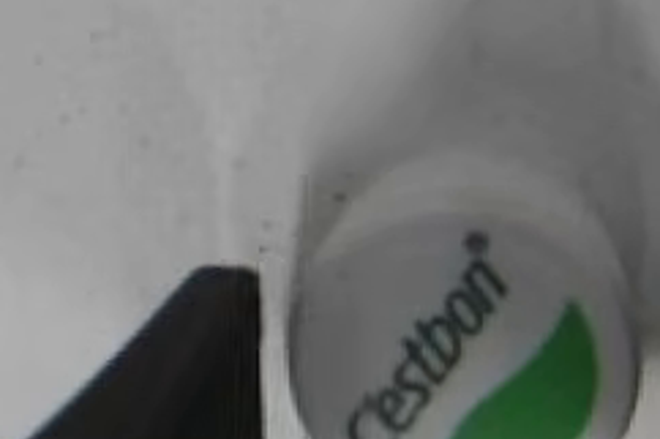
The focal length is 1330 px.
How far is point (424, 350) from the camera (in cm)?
11.1
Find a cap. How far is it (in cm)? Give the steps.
Position in the image: (465, 361)
Edges: (290, 334), (636, 334)
Apparent span = 636 − 290 = 346 px
Actual span ≈ 2.9 cm
Depth = focal length × actual span ÷ apparent span = 1330 × 2.9 ÷ 346 = 11.1 cm
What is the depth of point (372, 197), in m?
0.115
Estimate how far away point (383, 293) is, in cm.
11.1
